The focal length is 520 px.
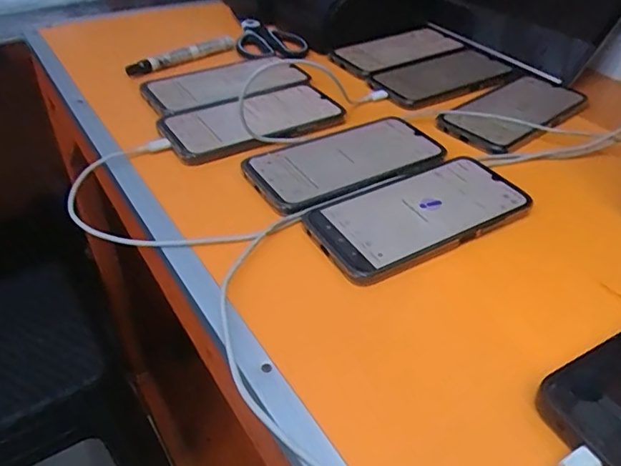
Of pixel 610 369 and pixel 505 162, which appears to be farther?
pixel 505 162

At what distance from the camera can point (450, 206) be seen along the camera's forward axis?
39.4 cm

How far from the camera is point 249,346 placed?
303 millimetres

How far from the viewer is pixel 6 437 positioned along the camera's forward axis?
63.4 centimetres

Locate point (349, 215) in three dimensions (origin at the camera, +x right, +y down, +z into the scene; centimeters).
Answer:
(2.9, -1.3, 38.5)

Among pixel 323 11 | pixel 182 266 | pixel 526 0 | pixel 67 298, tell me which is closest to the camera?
pixel 182 266

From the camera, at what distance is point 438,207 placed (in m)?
0.394

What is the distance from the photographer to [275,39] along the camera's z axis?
0.657 m

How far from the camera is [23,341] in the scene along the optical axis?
2.384 feet

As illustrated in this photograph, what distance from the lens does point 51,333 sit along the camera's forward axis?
735 millimetres

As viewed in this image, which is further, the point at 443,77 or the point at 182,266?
the point at 443,77

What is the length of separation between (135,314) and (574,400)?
81.1cm

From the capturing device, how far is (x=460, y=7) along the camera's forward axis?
72.7cm

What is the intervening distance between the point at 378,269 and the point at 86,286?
2.273ft

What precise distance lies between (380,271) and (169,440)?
774 mm

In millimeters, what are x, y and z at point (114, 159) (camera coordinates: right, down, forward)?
(-159, -60, 421)

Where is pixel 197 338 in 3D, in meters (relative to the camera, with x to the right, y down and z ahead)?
(-0.077, 0.072, 0.357)

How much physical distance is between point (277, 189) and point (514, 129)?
0.247 meters

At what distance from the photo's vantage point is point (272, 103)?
0.512 m

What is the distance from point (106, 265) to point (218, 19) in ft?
1.403

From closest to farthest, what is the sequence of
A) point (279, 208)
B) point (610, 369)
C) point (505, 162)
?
point (610, 369)
point (279, 208)
point (505, 162)

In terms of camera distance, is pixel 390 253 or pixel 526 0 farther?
pixel 526 0

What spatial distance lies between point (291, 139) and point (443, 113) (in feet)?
0.523
